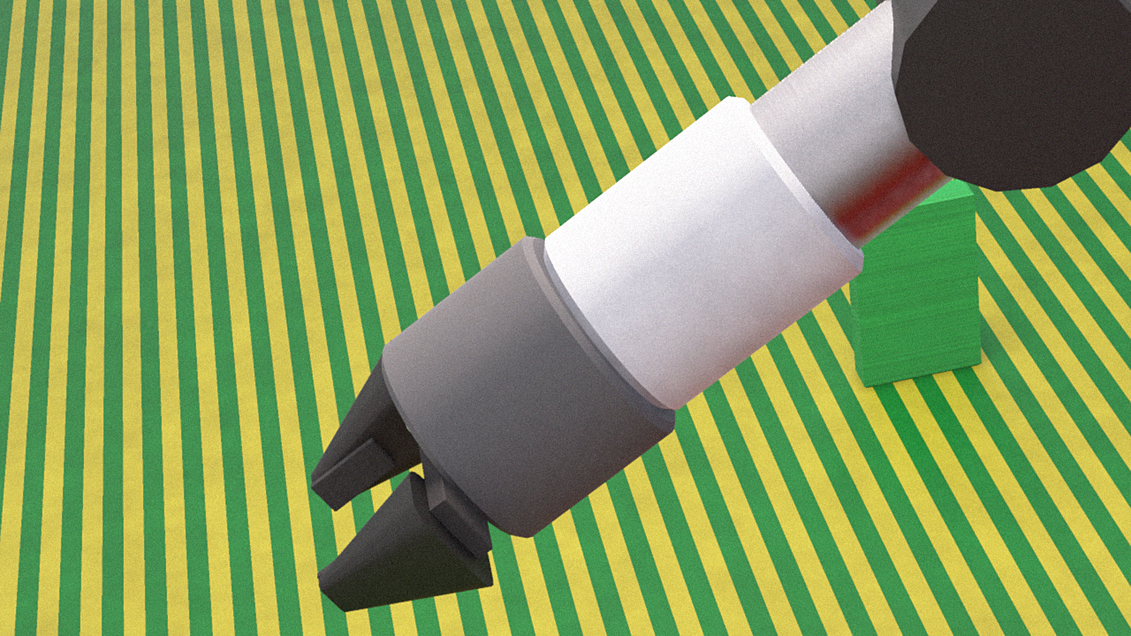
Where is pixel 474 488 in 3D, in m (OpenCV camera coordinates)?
(-0.025, 0.048, 0.644)

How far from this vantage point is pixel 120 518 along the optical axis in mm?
2319

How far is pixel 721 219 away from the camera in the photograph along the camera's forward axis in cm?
62.8

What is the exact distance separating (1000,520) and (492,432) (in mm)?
1561

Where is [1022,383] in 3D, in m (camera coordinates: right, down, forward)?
(0.460, 0.066, 2.316)

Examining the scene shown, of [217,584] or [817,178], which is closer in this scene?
[817,178]

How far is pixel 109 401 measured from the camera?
8.242 feet

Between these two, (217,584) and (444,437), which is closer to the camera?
(444,437)

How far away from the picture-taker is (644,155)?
283.6 cm

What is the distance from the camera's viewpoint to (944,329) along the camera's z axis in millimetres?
2320

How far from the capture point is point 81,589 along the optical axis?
2.23 metres

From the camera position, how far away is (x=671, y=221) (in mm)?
632

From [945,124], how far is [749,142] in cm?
5.3

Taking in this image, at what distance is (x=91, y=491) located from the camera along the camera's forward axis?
2368 millimetres

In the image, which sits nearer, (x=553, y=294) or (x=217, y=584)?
(x=553, y=294)

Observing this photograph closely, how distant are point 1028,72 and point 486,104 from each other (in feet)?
7.96

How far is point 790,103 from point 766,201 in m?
0.03

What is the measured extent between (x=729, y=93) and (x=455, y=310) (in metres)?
2.33

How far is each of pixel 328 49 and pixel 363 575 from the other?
8.646 ft

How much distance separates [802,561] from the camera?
212.0 centimetres

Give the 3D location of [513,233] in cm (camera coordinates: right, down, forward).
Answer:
(-6.1, -9.9, 271.2)
